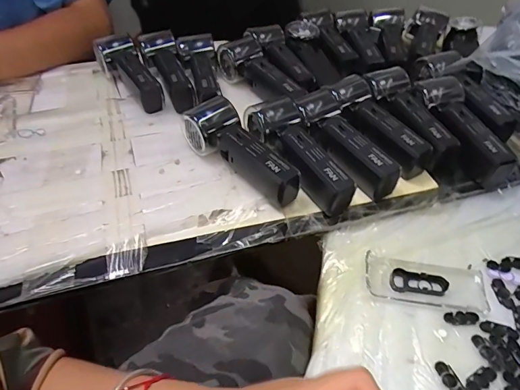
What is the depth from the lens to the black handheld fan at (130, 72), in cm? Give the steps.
Edges: (105, 36), (153, 113)
Real size parallel to the image plane: about 12.5 cm
Size in pixels = sqrt((153 - 105)^2 + (113 - 36)^2) = 91 px
Focal length: about 390 px
Depth = focal length * real size / size in pixels = 390 * 12.5 / 91 = 53.6 cm
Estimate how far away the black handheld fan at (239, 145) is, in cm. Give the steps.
Edges: (193, 107), (289, 204)
Real size parallel to the image plane: about 15.1 cm
Size in pixels = sqrt((289 - 193)^2 + (204 - 107)^2) = 136 px
Depth = focal length * real size / size in pixels = 390 * 15.1 / 136 = 43.3 cm
